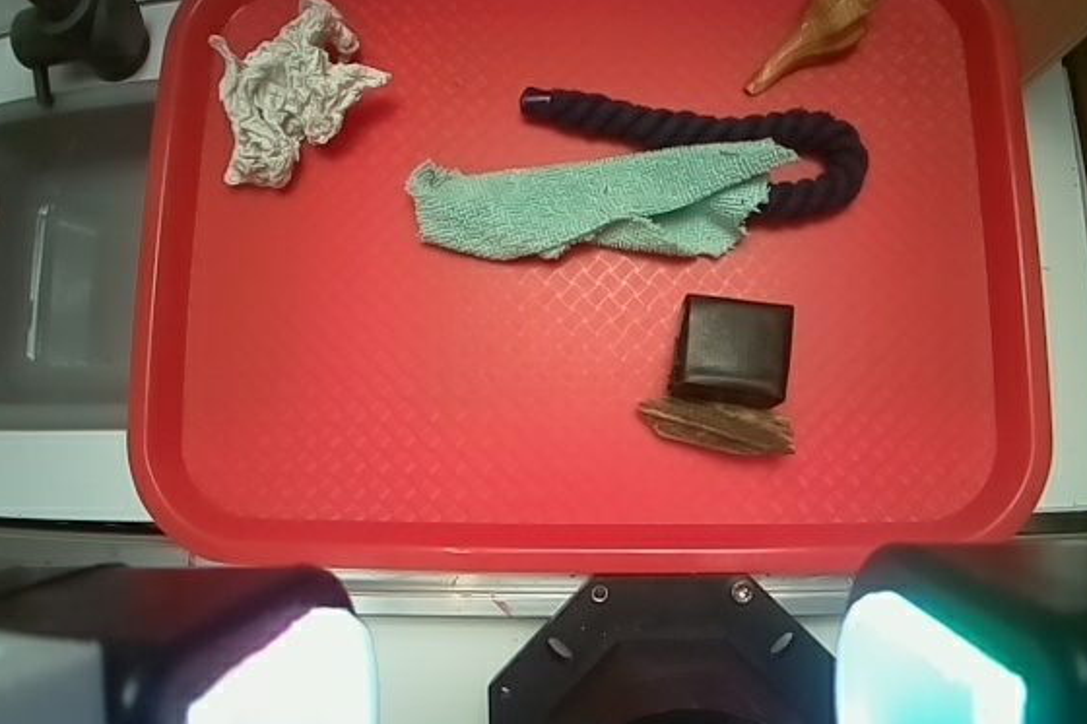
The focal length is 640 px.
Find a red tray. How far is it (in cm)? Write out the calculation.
Position in the image: (571, 466)
Edge pixels: (142, 249), (1035, 249)
Size in pixels = 1035 - 142 = 893 px
Real size: about 42.7 cm
Distance = focal length * real size / size in pixels = 640 * 42.7 / 893 = 30.6 cm
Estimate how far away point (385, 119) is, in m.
0.321
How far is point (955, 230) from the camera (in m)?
0.305
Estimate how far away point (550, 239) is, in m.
0.304
